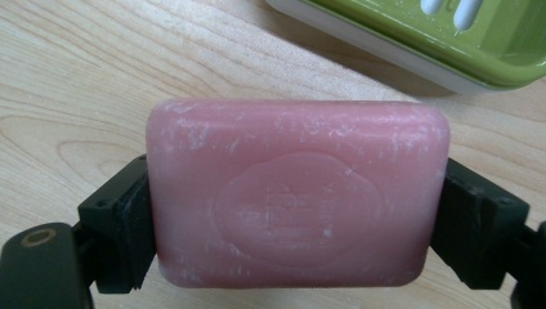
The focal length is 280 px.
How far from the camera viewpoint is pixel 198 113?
0.065m

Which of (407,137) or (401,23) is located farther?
(401,23)

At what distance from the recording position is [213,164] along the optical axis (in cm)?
6.7

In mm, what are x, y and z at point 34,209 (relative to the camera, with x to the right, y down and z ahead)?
(-119, 27, 139)

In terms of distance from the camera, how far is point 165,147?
0.067m

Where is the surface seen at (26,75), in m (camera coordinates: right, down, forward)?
(-0.116, -0.038, 0.131)

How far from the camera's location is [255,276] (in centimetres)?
7.6

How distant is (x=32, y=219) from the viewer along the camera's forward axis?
0.459 feet

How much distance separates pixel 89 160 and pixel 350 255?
0.131 meters

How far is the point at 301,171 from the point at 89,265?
5.3 cm

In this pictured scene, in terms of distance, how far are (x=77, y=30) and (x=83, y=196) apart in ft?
0.263

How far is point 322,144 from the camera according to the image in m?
0.066

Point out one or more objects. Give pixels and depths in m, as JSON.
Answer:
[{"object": "green soap dish", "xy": [443, 39], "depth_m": 0.097}]

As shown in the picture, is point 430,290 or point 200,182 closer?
point 200,182

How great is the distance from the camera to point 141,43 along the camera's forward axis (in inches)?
5.20

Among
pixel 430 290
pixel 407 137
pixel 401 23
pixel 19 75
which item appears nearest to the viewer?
pixel 407 137

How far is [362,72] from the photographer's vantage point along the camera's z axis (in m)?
0.139

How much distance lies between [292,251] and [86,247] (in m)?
0.048
